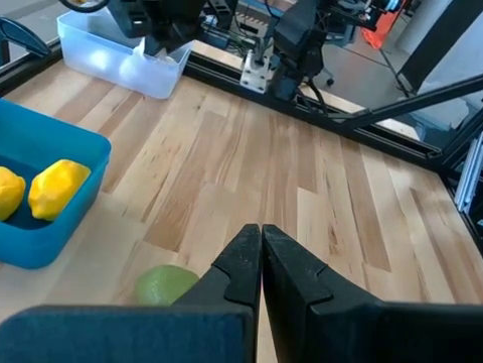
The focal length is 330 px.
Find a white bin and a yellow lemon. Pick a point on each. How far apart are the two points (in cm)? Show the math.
White bin: at (98, 46), depth ≈ 47.4 cm
Yellow lemon: at (60, 179), depth ≈ 29.1 cm
Difference across the image ≈ 20.1 cm
Depth difference = 47.4 − 29.1 = 18.3 cm
Distance = √(difference across the image² + depth difference²) = √(20.1² + 18.3²) = 27.2 cm
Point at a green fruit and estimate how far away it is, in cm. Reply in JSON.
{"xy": [163, 283], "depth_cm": 26.3}
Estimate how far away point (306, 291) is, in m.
0.063
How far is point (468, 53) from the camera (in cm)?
296.7
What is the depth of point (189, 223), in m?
0.365
